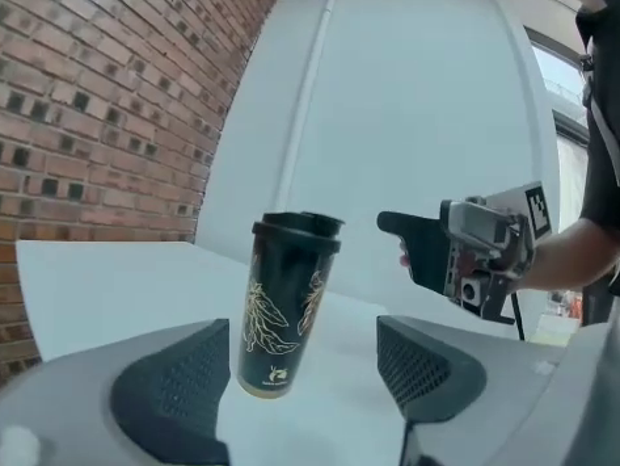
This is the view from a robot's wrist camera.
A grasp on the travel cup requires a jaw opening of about 6.5 centimeters.
